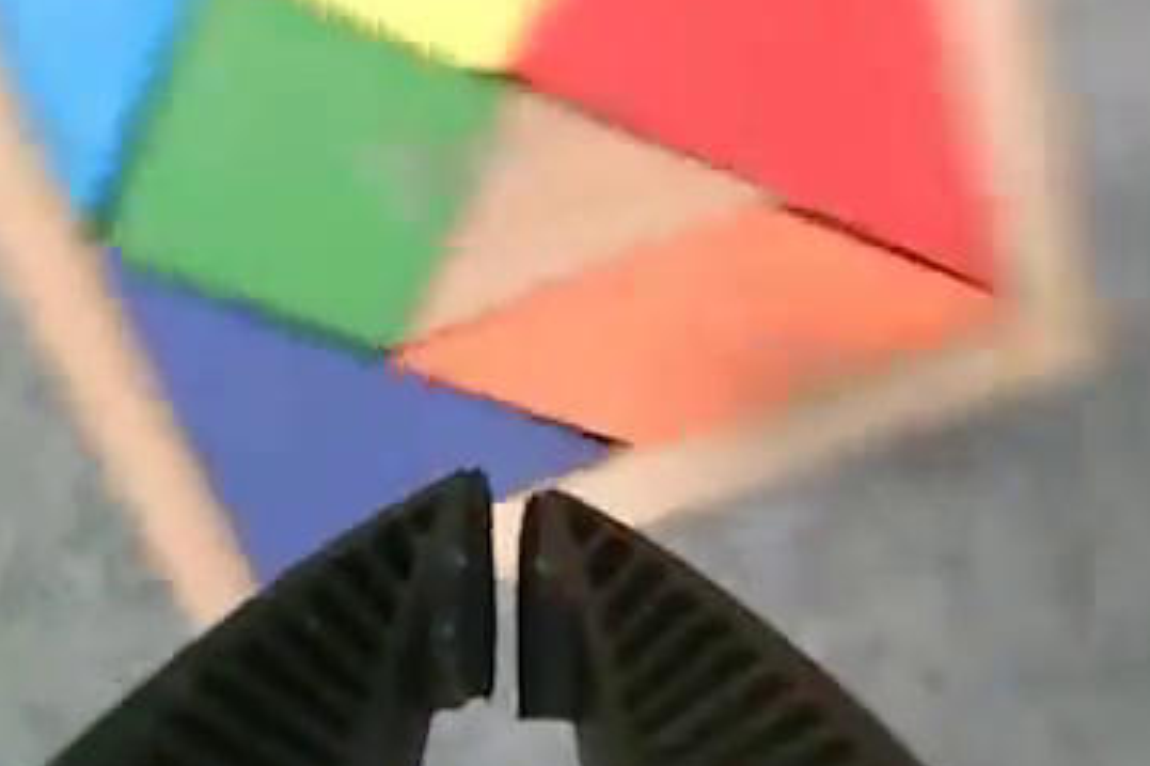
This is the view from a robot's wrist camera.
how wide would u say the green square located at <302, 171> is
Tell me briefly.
3.6 centimetres
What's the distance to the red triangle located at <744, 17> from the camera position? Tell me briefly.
The camera is 16.6 centimetres from the red triangle located at <744, 17>.
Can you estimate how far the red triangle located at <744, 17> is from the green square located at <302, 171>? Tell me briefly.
It comes to 5.4 centimetres.
